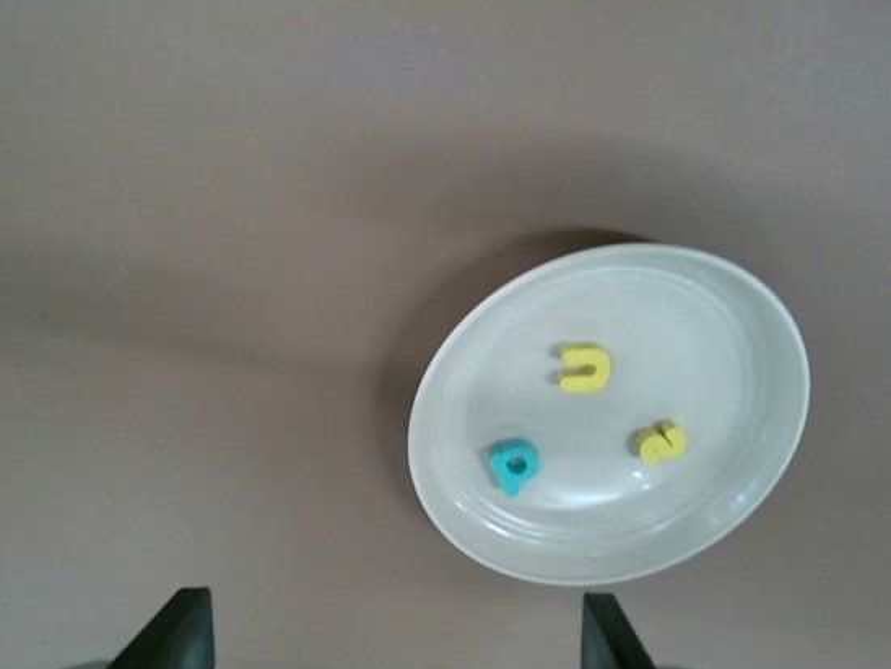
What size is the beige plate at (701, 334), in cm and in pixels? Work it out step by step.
Real span ~ 19.7 cm
Edges: (418, 496), (799, 333)
Span in pixels = sqrt((799 - 418)**2 + (496 - 333)**2) = 414 px
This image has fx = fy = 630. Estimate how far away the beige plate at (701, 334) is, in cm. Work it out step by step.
Distance from the camera = focal length * real span / span in pixels = 630 * 19.7 / 414 = 30.0 cm
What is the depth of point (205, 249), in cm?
28.1
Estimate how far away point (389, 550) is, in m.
0.370
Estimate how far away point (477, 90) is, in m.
0.256
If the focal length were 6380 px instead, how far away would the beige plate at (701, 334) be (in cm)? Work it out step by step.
Distance from the camera = focal length * real span / span in pixels = 6380 * 19.7 / 414 = 303.6 cm
